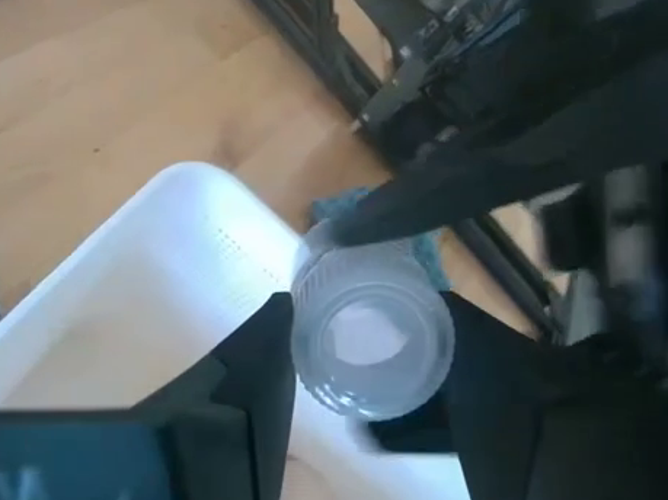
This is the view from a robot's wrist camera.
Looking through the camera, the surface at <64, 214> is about 13.6 inches away.
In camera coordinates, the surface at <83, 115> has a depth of 15.1 inches.
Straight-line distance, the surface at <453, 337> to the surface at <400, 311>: 0.8 inches.
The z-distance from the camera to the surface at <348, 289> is 4.1 inches.
